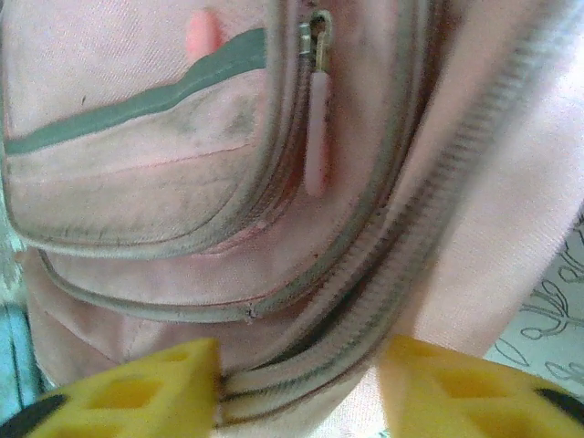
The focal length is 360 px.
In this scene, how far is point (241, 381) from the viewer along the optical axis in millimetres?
89

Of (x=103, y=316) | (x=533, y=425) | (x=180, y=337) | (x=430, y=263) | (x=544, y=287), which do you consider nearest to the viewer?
(x=533, y=425)

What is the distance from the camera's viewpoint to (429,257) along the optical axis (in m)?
0.08

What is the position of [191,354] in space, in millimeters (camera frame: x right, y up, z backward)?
(-23, -31, -80)

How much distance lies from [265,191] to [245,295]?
0.03m

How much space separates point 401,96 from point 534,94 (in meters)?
0.03

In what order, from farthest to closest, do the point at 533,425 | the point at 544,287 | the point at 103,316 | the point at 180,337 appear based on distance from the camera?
the point at 103,316, the point at 180,337, the point at 544,287, the point at 533,425

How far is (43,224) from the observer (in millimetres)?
170

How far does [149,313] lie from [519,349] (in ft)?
0.40

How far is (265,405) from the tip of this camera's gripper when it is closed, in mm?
15

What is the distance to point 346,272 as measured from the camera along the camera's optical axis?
8.3 cm

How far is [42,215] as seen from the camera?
0.567 feet

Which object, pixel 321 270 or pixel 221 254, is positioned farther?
pixel 221 254

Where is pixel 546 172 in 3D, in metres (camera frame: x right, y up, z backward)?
(0.053, 0.010, -0.074)

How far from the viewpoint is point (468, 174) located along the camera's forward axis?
0.07 meters

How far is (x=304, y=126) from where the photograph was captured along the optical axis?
9.6cm

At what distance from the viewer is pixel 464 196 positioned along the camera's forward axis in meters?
0.07

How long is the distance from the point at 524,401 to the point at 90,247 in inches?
5.86

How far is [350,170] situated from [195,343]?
0.06m

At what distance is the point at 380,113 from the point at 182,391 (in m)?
0.07

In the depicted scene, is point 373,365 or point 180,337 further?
point 180,337

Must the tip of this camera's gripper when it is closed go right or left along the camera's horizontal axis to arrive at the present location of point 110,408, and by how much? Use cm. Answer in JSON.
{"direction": "left", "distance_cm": 3.4}

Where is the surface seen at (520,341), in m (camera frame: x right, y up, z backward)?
(0.067, -0.037, -0.105)

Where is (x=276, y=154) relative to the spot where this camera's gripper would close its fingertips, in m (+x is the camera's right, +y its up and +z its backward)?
(-0.006, 0.053, -0.004)

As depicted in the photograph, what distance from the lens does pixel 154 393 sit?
6.9cm

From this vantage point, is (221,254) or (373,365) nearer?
(373,365)

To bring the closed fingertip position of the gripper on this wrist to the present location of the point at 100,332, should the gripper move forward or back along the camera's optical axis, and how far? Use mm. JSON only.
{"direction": "forward", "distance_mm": 60}
